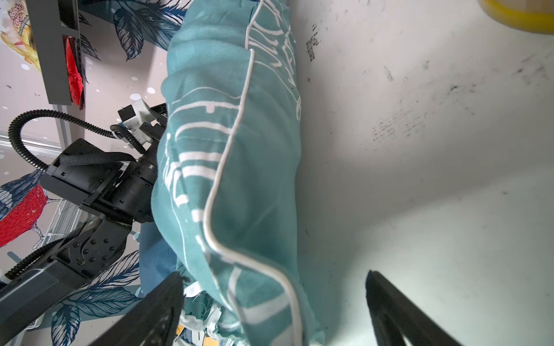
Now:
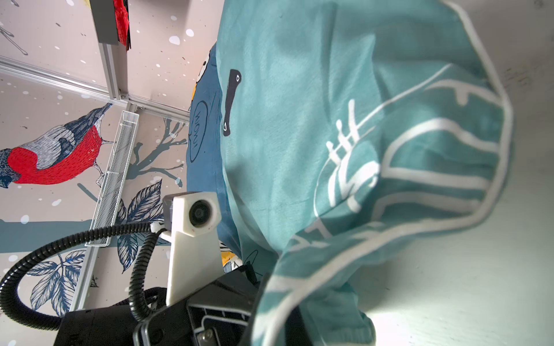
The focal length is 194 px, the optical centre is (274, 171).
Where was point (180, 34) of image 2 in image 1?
[141, 91]
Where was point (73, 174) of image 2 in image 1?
[4, 242]
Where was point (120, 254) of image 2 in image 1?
[54, 335]
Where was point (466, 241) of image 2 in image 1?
[377, 268]
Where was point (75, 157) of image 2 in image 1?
[9, 221]
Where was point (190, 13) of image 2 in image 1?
[151, 75]
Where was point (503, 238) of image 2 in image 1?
[399, 261]
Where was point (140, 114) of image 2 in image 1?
hidden
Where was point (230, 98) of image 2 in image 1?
hidden
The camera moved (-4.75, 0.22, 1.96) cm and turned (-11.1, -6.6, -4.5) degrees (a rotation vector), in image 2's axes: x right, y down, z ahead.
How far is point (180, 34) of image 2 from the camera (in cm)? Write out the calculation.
Same point in image 1: (141, 91)
Lens distortion: small, but non-square pixels can throw off triangulation
Depth by eye ≈ 60.4 cm
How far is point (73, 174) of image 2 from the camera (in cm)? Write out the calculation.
Same point in image 1: (4, 242)
Lens distortion: small
With the camera's turn undone = (4, 242) rotated by (11.1, 6.6, 4.5) degrees = (66, 179)
Shift in x = 66 - 73 = -7 px, too small to triangulate
Depth by eye ≈ 68.3 cm
